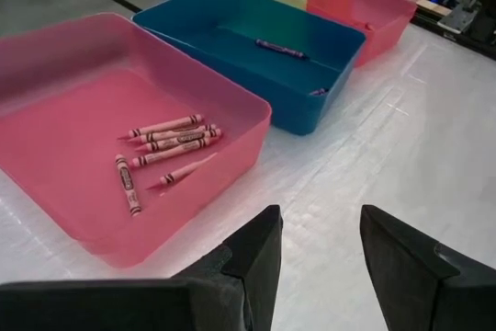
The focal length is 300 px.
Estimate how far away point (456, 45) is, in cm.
65.1
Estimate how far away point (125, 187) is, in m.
0.27
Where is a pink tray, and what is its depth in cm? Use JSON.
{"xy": [52, 109], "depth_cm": 32.1}
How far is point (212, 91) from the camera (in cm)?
33.1
